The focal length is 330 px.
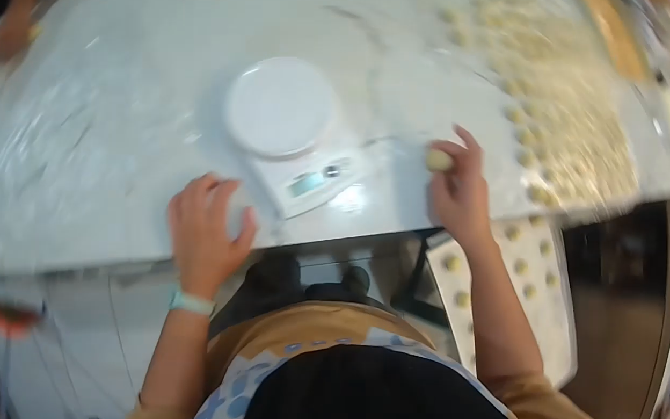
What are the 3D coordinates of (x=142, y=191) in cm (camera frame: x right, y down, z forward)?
(-25.5, -2.6, 38.6)

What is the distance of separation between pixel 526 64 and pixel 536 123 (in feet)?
0.334

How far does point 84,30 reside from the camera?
36.7cm

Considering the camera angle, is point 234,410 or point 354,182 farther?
point 354,182

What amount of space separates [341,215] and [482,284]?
0.637 ft

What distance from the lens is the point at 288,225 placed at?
0.401 metres

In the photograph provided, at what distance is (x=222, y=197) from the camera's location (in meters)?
0.376

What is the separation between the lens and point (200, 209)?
14.12 inches

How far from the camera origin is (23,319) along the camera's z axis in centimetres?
96.6

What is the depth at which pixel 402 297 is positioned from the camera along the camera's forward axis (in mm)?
1201

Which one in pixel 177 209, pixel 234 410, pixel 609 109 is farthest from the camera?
pixel 609 109

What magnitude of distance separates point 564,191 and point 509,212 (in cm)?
10.8

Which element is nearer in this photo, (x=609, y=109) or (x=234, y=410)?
(x=234, y=410)

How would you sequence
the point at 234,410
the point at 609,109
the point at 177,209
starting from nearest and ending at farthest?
the point at 234,410, the point at 177,209, the point at 609,109

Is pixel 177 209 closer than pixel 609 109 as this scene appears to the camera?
Yes

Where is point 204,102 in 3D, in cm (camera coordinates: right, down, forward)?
(-16.9, -14.3, 39.6)

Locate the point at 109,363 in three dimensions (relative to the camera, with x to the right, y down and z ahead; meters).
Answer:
(-0.952, 0.645, 1.050)

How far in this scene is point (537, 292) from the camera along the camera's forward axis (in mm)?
748

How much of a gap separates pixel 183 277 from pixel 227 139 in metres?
0.177

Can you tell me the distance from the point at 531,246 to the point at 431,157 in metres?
0.531

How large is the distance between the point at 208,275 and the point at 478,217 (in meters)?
0.326

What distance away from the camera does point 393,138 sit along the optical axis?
0.419 metres

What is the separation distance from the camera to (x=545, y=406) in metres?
0.211
